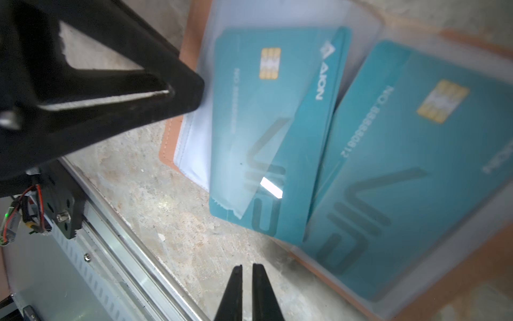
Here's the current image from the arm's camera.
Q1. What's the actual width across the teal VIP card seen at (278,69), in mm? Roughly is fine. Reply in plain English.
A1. Just about 56 millimetres.

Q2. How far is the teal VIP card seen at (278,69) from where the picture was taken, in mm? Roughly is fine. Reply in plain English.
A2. Estimated at 77 millimetres.

